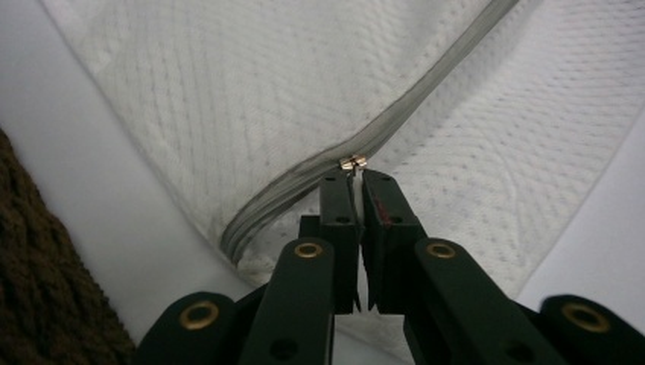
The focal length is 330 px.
Give me the range from the camera to the spot at pixel (228, 105).
About 6 in
Give me the range from the camera to the spot at pixel (174, 215).
About 5 in
Give me the range from the camera to the spot at pixel (196, 183).
About 5 in
Give me the range from the camera to the spot at pixel (32, 93).
About 6 in
Give me the range from the camera to the spot at pixel (373, 193).
About 4 in
Give me the range from the camera to the spot at pixel (163, 269).
About 5 in
At what distance from the camera does the spot at pixel (277, 155) appear?
About 5 in
Tell me the distance between the spot at pixel (373, 193) and the spot at pixel (174, 215).
About 3 in
